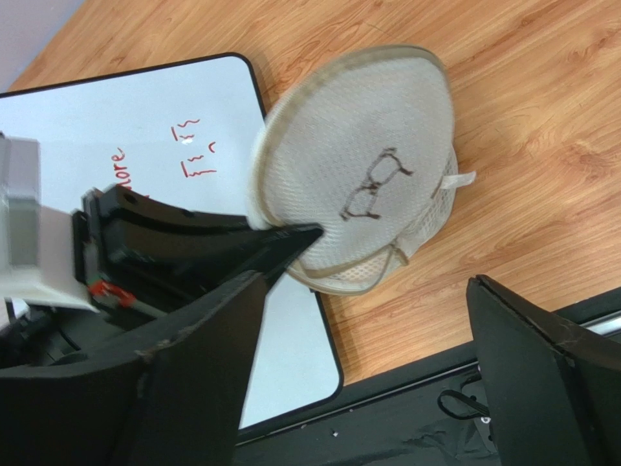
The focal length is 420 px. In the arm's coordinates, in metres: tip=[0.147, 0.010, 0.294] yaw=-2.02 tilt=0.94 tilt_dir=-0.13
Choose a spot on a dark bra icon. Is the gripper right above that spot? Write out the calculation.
Dark bra icon: at (355, 202)
Where the gripper would land: (486, 246)
Offset right in the image ~ -0.056 m
Offset up in the image ~ 0.035 m
Image right, in the arm's axes = (cos(yaw), sin(yaw)) = (cos(-2.02), sin(-2.02)) = (-0.434, -0.901)
Image up, in the arm's axes = (-sin(yaw), cos(yaw)) = (0.901, -0.434)
Move = offset right * image right + offset up * image up = -0.056 * (-0.434, -0.901) + 0.035 * (0.901, -0.434) = (0.056, 0.035) m
New position = tip + move = (0.147, 0.010) + (0.056, 0.035) = (0.203, 0.045) m
Distance to move = sqrt(0.056**2 + 0.035**2) = 0.066 m
Lined up (within 0.02 m)? 0.066 >= 0.02, so no
